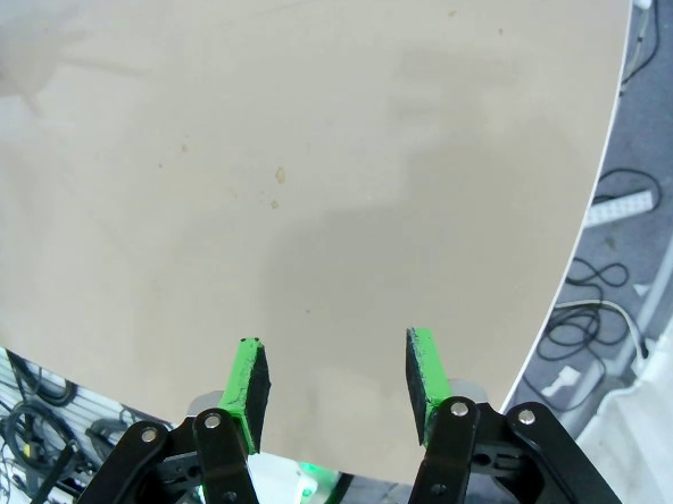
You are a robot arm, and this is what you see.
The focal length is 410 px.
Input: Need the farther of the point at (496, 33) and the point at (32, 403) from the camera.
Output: The point at (32, 403)
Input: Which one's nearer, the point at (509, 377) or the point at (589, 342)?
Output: The point at (509, 377)
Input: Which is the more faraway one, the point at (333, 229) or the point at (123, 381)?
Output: The point at (123, 381)
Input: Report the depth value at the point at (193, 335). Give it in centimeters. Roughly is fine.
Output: Approximately 35 centimeters
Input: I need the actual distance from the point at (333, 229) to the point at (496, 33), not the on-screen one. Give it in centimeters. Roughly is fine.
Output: Approximately 18 centimeters
